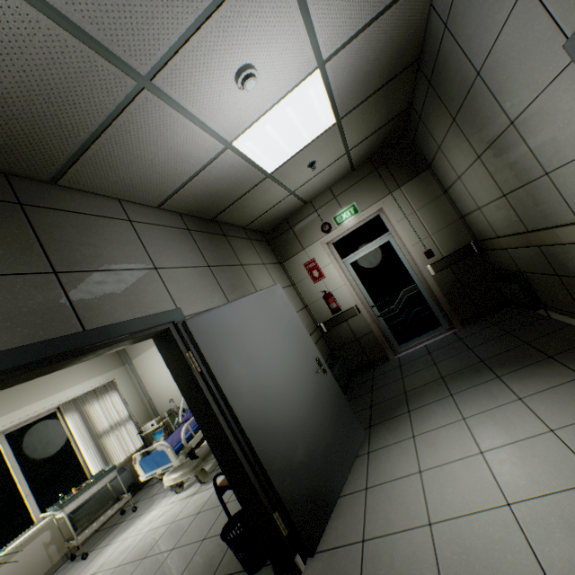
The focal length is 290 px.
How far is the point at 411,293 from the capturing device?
521cm

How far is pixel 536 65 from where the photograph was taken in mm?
1788

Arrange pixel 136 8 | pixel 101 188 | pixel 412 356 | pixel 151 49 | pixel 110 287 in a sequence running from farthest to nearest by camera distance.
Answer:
pixel 412 356
pixel 101 188
pixel 110 287
pixel 151 49
pixel 136 8

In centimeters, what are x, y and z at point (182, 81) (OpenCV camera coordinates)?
(-66, -130, 182)

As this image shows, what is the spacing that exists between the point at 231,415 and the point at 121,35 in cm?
243

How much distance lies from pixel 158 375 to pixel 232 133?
20.5ft

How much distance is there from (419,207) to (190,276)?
402cm

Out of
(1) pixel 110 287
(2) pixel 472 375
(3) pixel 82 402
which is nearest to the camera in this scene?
(1) pixel 110 287

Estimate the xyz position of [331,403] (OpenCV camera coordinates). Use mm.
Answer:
(473, 1264, 3123)

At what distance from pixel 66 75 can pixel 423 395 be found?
13.7 feet

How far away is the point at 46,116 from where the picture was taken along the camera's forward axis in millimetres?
1581

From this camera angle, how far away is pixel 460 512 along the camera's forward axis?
1.88 m

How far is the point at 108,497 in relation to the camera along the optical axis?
5.50 metres

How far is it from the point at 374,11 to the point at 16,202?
9.06 ft

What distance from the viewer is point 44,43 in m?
1.30

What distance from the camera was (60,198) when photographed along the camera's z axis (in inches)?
79.9

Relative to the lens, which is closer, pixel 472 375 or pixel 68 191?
pixel 68 191

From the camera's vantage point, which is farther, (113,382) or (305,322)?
(113,382)

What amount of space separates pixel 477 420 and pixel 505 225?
2.24m

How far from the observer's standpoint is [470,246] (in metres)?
4.69

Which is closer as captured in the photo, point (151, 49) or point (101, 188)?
point (151, 49)

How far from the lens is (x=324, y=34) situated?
2070 millimetres

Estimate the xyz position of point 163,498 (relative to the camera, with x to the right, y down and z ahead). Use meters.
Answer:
(-2.13, 3.63, 4.96)
